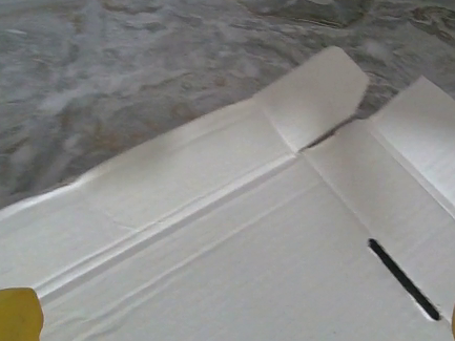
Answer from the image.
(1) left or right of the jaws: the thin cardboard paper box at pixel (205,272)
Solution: Left.
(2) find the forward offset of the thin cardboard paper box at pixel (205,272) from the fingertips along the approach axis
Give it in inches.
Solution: 2.7 in.
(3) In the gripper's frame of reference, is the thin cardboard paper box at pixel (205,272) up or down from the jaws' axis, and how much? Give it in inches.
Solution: Down: 1.9 in.
